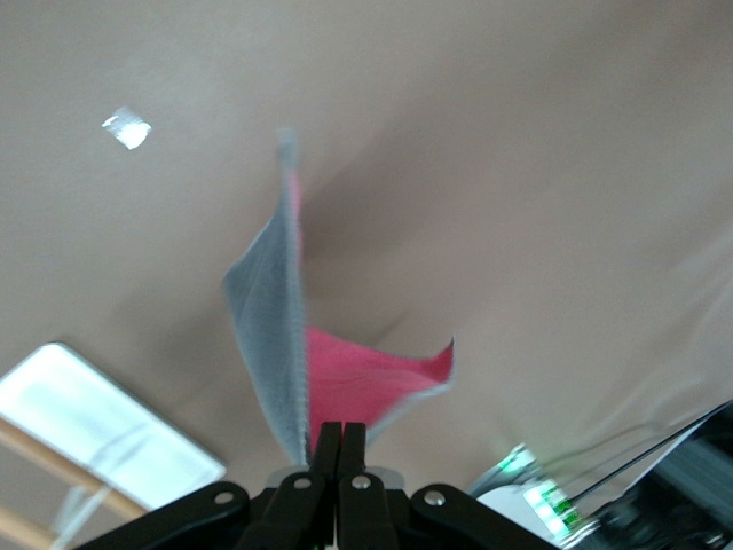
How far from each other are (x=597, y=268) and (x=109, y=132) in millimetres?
611

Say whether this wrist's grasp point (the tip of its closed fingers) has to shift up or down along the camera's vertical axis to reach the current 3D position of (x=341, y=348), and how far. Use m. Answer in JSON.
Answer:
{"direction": "up", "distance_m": 0.026}

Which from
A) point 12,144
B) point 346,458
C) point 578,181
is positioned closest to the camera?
point 346,458

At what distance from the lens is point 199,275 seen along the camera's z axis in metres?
0.47

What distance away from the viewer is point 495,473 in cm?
67.2

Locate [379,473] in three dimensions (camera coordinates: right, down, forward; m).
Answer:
(0.011, 0.231, 0.527)

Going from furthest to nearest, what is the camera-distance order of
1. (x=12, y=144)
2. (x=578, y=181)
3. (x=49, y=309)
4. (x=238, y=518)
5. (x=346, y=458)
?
(x=578, y=181) → (x=49, y=309) → (x=12, y=144) → (x=346, y=458) → (x=238, y=518)

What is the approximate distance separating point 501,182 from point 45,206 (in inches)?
18.98

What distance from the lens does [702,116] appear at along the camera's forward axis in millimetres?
597

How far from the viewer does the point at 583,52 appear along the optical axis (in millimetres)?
522

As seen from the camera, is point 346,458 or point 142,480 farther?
point 142,480

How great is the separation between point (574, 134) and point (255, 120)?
1.262ft

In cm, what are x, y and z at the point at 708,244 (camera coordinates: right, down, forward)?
(51.4, -5.4, 66.8)

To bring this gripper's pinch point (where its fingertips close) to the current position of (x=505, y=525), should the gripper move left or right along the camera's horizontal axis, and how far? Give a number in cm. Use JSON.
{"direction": "right", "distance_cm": 4.1}

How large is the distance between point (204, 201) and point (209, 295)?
100 millimetres

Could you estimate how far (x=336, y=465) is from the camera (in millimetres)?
130

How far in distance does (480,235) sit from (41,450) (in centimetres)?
49.0

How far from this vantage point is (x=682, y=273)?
668 mm

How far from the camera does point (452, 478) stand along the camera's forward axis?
0.65 meters

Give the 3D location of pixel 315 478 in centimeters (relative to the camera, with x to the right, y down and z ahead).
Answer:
(-1.5, 5.4, 11.9)

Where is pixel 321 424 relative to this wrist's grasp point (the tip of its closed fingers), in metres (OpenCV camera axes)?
(-0.008, -0.008, 0.001)

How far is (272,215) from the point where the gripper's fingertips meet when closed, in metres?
0.34

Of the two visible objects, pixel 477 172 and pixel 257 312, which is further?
pixel 477 172

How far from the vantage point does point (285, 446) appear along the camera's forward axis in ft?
0.50

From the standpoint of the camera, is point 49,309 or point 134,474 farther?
point 134,474

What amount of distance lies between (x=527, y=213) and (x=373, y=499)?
0.51m

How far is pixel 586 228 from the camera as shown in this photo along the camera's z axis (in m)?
0.59
